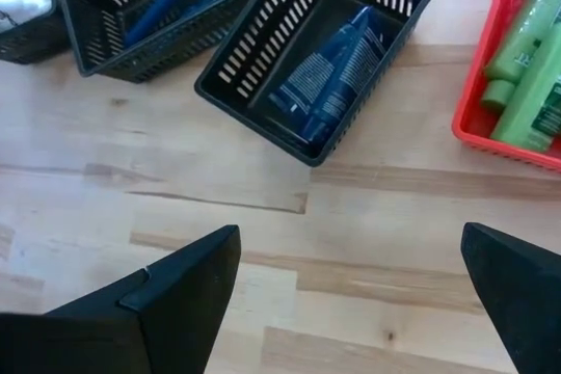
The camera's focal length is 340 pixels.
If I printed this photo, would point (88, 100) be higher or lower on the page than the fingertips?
Higher
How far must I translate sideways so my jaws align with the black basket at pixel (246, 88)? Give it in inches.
Left 3.0 in
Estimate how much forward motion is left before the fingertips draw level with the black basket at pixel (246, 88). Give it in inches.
Approximately 7.5 in
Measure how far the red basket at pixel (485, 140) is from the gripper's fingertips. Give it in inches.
Approximately 4.8 in
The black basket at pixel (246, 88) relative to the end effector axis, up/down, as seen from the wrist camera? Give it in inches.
Up 1.3 in
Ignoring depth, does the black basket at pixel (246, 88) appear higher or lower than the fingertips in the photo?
Higher
